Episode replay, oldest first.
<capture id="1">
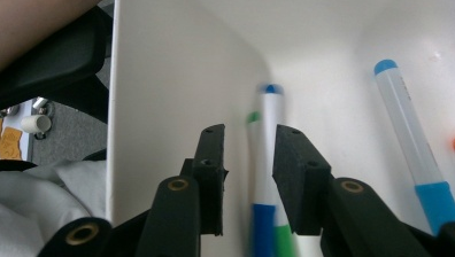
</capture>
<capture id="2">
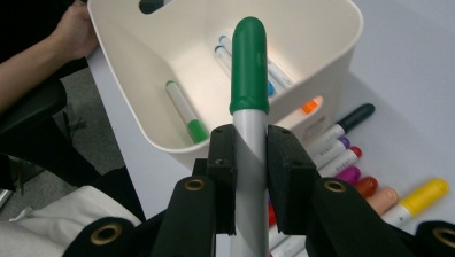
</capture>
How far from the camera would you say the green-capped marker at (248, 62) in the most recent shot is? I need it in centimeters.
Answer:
10.1 centimetres
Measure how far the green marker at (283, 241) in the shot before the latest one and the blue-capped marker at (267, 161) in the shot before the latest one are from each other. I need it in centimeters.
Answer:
5.6 centimetres
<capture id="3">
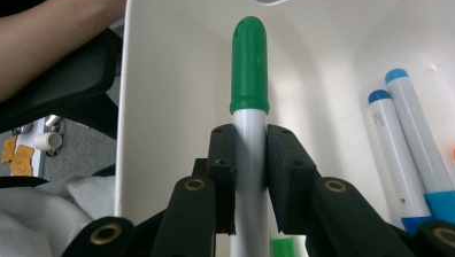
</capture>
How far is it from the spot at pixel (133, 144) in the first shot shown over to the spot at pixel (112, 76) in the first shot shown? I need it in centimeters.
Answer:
2.4 centimetres
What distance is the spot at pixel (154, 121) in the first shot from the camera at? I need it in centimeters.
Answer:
9.9 centimetres
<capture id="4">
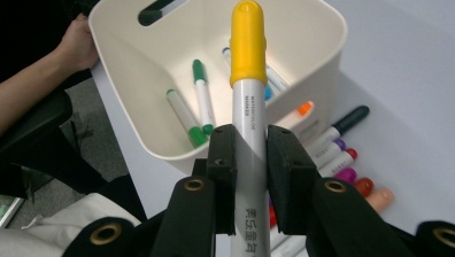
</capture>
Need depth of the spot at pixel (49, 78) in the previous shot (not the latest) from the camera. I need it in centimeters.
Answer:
28.8 centimetres
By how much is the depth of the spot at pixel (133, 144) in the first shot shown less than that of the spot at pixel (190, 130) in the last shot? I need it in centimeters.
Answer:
24.1 centimetres
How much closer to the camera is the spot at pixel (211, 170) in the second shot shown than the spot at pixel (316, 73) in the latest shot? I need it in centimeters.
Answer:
9.8 centimetres
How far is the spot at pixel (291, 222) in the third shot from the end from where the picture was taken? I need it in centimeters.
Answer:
7.4 centimetres
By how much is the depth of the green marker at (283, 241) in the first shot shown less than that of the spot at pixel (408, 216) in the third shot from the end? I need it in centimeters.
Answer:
5.3 centimetres
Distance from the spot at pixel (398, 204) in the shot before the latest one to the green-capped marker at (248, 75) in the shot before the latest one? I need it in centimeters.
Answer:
14.5 centimetres
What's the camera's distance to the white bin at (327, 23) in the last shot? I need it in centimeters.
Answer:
20.4 centimetres
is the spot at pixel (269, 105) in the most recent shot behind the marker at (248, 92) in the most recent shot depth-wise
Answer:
Yep
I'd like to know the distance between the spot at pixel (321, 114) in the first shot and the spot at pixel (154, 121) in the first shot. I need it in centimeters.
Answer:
14.0 centimetres
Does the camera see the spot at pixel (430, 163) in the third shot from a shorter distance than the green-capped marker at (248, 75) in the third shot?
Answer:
Nope
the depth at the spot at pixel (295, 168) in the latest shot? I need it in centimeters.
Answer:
6.9 centimetres
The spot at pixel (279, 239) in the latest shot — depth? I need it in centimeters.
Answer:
24.7 centimetres
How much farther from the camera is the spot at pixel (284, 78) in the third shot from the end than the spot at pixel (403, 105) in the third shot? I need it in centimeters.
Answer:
14.4 centimetres
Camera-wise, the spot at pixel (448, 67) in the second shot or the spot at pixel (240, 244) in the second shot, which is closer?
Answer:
The spot at pixel (240, 244) in the second shot
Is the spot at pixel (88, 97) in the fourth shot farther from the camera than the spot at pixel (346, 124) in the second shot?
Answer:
Yep
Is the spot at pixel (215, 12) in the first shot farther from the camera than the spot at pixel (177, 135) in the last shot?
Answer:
Nope
